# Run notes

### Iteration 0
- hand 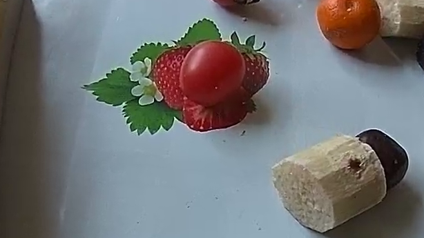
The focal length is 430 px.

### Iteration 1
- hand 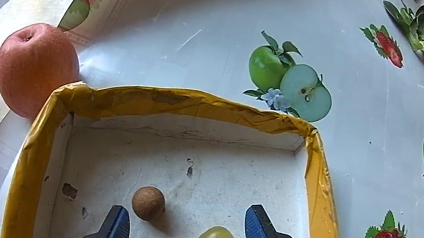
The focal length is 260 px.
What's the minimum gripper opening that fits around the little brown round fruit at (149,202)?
approximately 22 mm
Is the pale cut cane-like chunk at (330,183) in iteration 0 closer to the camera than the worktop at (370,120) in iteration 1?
yes
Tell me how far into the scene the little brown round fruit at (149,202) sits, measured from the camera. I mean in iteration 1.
approximately 153 mm
